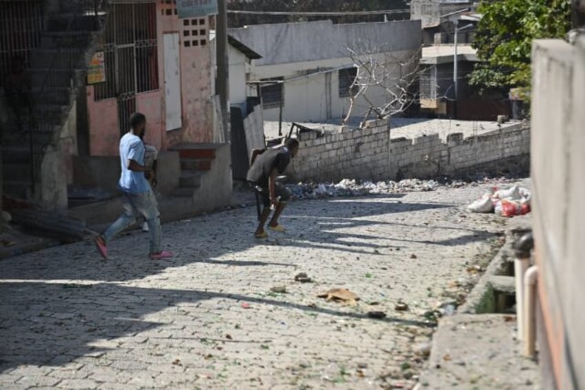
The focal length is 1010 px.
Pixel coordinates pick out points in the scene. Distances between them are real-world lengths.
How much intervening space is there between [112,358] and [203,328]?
1096 millimetres

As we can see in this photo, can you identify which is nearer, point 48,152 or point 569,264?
point 569,264

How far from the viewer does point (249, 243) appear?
13.0 meters

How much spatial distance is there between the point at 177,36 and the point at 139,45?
1.42 metres

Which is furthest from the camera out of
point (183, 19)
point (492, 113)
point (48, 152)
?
point (492, 113)

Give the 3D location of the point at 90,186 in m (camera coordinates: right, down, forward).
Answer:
(-3.14, -0.14, 15.78)

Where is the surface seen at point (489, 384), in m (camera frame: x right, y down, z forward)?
(1.31, 1.26, 6.73)

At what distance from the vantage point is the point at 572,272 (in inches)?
161

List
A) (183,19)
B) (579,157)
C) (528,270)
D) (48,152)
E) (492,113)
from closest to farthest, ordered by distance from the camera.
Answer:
(579,157)
(528,270)
(48,152)
(183,19)
(492,113)

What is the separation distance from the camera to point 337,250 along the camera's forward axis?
12352 mm

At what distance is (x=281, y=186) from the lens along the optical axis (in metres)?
13.2

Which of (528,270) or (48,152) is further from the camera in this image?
(48,152)

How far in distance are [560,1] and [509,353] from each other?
39.4 feet

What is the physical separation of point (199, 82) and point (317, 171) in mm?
4099

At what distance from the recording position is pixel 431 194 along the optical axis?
2098 cm

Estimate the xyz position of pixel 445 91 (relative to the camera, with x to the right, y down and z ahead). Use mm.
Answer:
(6266, -4244, 41594)

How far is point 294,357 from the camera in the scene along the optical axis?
301 inches

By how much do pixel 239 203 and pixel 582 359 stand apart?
15.6 m

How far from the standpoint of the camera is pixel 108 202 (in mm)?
15031

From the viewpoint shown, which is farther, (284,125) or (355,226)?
(284,125)

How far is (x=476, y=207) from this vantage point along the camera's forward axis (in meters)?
16.6

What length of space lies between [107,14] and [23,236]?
4.03m

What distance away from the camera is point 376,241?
43.7ft
